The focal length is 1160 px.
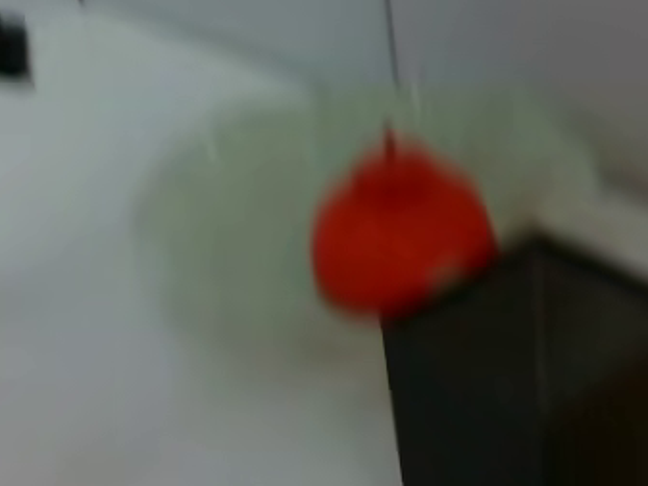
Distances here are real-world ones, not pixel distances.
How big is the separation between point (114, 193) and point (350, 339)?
0.244m

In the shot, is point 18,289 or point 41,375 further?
point 18,289

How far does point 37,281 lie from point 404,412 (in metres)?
0.313

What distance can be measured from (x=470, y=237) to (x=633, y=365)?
201mm

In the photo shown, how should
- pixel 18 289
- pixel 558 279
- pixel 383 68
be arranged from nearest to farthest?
pixel 558 279 < pixel 18 289 < pixel 383 68

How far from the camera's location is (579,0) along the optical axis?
57.6 cm

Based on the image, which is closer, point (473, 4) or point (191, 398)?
point (191, 398)

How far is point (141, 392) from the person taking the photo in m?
0.534

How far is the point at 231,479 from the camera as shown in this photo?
0.480m

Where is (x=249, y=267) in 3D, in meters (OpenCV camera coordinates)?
(-0.038, 0.013, 0.594)

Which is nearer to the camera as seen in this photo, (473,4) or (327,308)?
(327,308)

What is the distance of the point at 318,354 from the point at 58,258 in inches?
7.39

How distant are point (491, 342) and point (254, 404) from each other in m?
0.176

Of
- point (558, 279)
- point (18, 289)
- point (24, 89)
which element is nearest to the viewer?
point (558, 279)

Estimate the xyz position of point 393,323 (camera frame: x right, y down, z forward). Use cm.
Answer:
(2.2, 2.6, 37.1)

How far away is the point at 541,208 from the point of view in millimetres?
559

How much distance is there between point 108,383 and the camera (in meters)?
0.546

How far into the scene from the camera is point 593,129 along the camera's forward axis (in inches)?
24.10

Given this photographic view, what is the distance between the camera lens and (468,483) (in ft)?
1.214

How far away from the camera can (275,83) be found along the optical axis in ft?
2.677

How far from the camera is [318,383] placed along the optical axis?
0.525 meters

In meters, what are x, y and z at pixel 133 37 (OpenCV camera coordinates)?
(-0.154, -0.166, 0.931)

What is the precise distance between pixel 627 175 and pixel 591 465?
0.976ft
